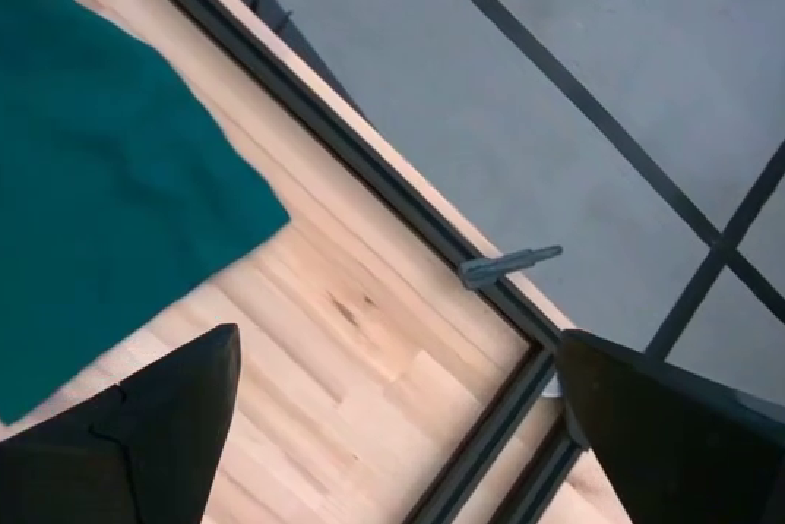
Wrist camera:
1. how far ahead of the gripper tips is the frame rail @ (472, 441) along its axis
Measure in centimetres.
19.0 centimetres from the fingertips.
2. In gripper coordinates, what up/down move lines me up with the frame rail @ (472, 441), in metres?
Move 0.190 metres down.
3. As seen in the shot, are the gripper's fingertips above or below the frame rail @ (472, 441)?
In the shot, the gripper's fingertips are above the frame rail @ (472, 441).
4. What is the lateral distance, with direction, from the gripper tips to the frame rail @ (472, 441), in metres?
0.080 metres to the right, roughly.
